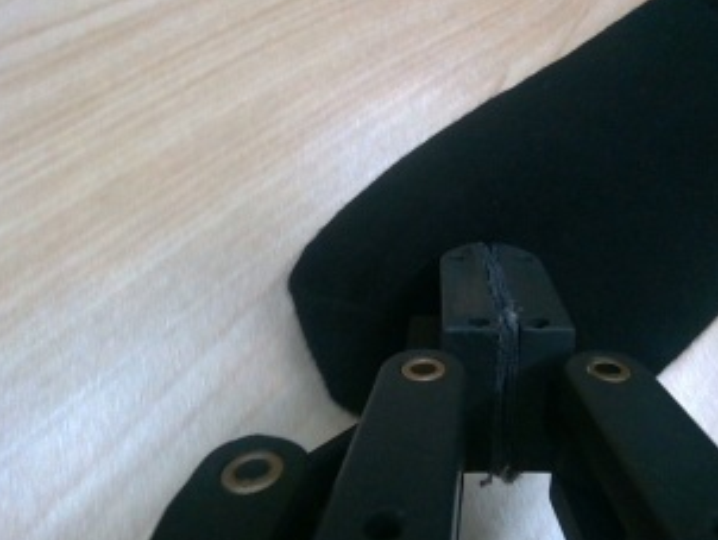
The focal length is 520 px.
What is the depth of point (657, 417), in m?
0.06
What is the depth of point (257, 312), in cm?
10.7
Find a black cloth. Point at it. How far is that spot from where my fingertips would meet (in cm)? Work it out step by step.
Where the fingertips would meet: at (481, 305), depth ≈ 11.4 cm
Black cloth: at (657, 160), depth ≈ 13.4 cm
Forward = object depth − fingertip depth = 13.4 − 11.4 = 2.0 cm
Right of the fingertips ≈ 4.8 cm
Down from the fingertips ≈ -3.6 cm
Distance = √(forward² + right² + down²) = √(2.0² + 4.8² + (-3.6)²) = 6.3 cm
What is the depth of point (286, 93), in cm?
13.0
